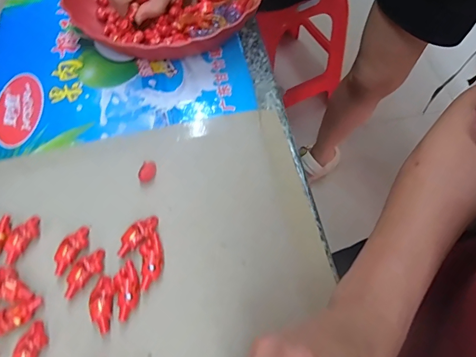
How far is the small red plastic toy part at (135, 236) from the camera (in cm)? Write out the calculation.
Edges: (117, 255), (157, 217)
True size ≈ 4.7 cm
Apparent size = √((157 − 117)² + (255 − 217)²) = 55 px
Focal length ≈ 370 px
Distance = focal length × true size / apparent size = 370 × 4.7 / 55 = 31.6 cm
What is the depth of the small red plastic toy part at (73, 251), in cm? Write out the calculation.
Edges: (89, 232), (55, 270)
True size ≈ 4.3 cm
Apparent size = √((89 − 55)² + (270 − 232)²) = 51 px
Distance = focal length × true size / apparent size = 370 × 4.3 / 51 = 31.2 cm
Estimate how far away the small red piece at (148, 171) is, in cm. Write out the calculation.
Edges: (146, 161), (146, 183)
True size ≈ 2.1 cm
Apparent size = 183 − 161 = 22 px
Distance = focal length × true size / apparent size = 370 × 2.1 / 22 = 35.3 cm
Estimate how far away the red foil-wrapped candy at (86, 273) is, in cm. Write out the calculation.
Edges: (103, 250), (67, 299)
True size ≈ 5.0 cm
Apparent size = √((103 − 67)² + (299 − 250)²) = 61 px
Distance = focal length × true size / apparent size = 370 × 5.0 / 61 = 30.3 cm
